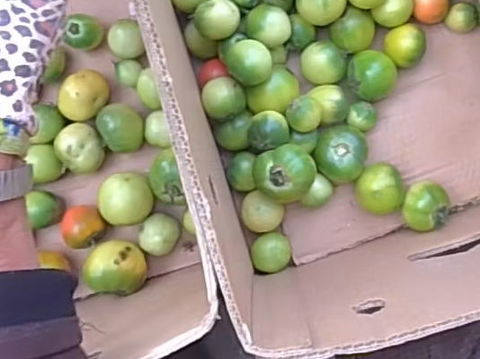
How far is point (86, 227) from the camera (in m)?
0.460
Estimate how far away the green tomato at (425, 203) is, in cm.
48.8
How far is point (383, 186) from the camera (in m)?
0.466
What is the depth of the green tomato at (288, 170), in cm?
45.7
